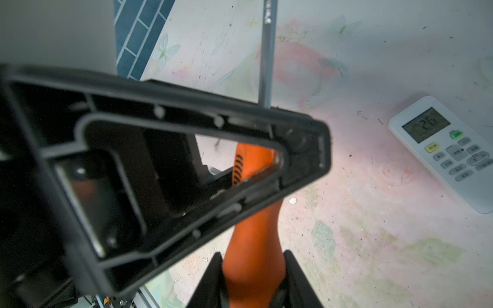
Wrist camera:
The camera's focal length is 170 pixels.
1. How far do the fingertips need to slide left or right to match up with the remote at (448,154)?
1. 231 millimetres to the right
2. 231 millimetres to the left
1.
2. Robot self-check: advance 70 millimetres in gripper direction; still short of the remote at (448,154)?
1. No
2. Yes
2.
